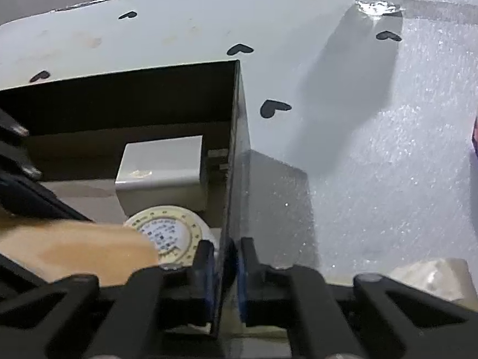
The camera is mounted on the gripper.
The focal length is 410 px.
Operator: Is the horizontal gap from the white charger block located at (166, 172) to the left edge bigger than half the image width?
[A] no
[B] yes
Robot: A
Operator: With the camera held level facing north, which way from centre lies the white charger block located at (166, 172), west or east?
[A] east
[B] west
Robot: B
